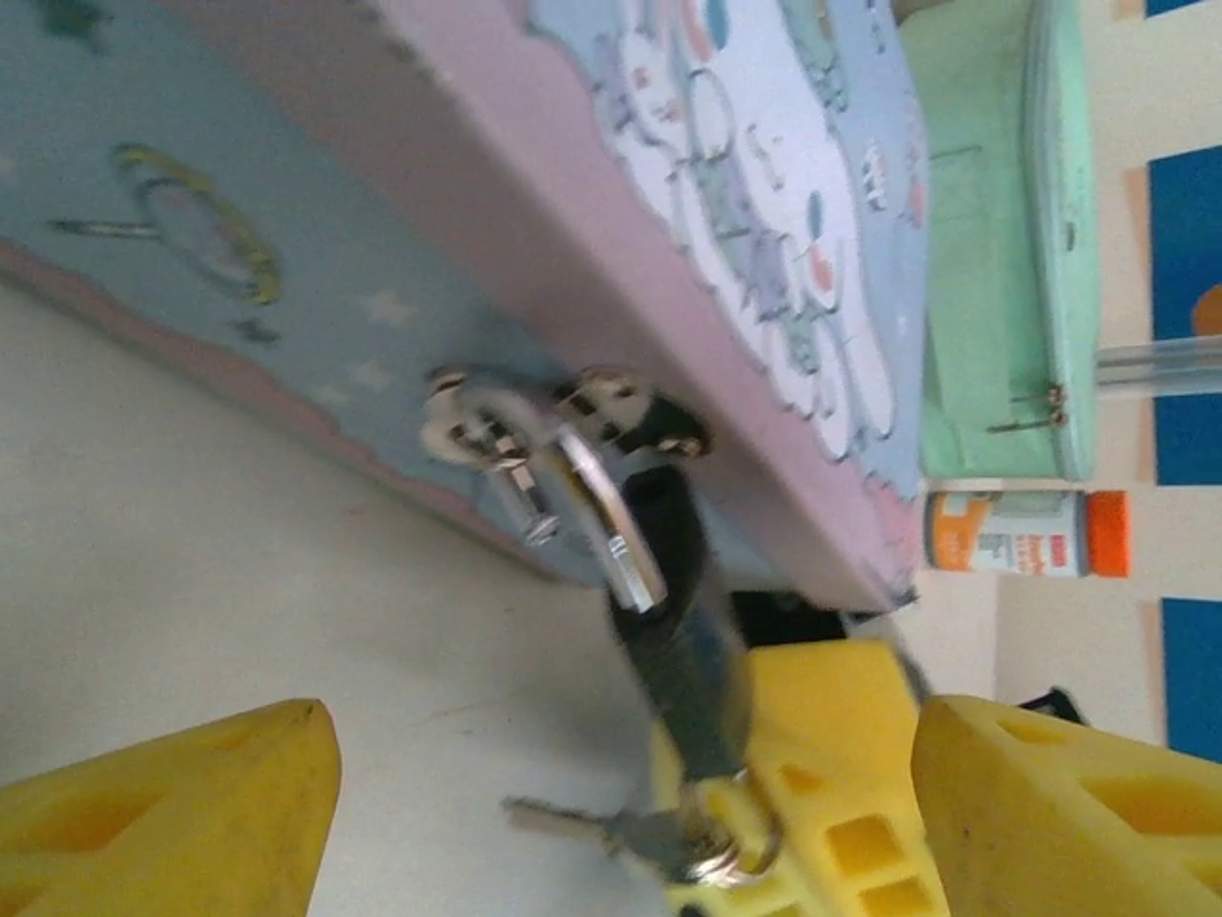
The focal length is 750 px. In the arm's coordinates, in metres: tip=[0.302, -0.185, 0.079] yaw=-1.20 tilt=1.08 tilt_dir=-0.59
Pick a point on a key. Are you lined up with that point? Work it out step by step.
Key: pixel (697, 841)
Going straight down, the gripper lands at: (624, 736)
Gap right in the picture ≈ 0.025 m
Gap up in the picture ≈ -0.023 m
Picture right, in the arm's axes = (cos(yaw), sin(yaw)) = (cos(-1.20), sin(-1.20)) = (0.362, -0.932)
Picture up, in the arm's axes = (-sin(yaw), cos(yaw)) = (0.932, 0.362)
Move = gap right × picture right + gap up × picture up = 0.025 × (0.362, -0.932) + (-0.023) × (0.932, 0.362) = (-0.012, -0.032) m
Target = tip + move = (0.302, -0.185) + (-0.012, -0.032) = (0.290, -0.217) m
Distance to move = √((-0.012)² + (-0.032)²) = 0.034 m
Lined up (within 0.02 m)? 0.034 ≥ 0.02, so no
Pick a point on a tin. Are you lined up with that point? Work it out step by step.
Tin: pixel (802, 230)
Going straight down, the gripper lands at: (624, 736)
Gap right in the picture ≈ 0.027 m
Gap up in the picture ≈ 0.070 m
Picture right, in the arm's axes = (cos(yaw), sin(yaw)) = (cos(-1.20), sin(-1.20)) = (0.362, -0.932)
Picture up, in the arm's axes = (-sin(yaw), cos(yaw)) = (0.932, 0.362)
Move = gap right × picture right + gap up × picture up = 0.027 × (0.362, -0.932) + 0.070 × (0.932, 0.362) = (0.075, 0.000) m
Target = tip + move = (0.302, -0.185) + (0.075, 0.000) = (0.377, -0.185) m
Distance to move = √(0.075² + 0.000²) = 0.075 m
Lined up (within 0.02 m)? 0.075 ≥ 0.02, so no
